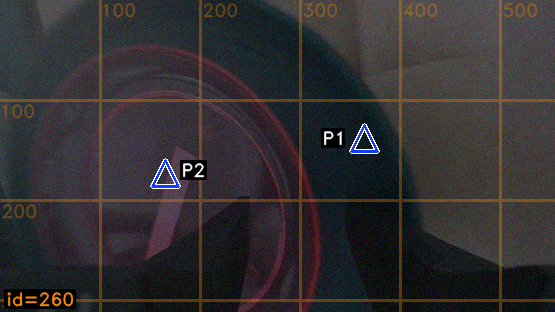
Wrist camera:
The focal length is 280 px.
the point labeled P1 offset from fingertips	right: 0.02 meters, up: 0.03 meters, forward: 0.00 meters
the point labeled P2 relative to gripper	left: 0.06 meters, up: 0.00 meters, forward: 0.03 meters
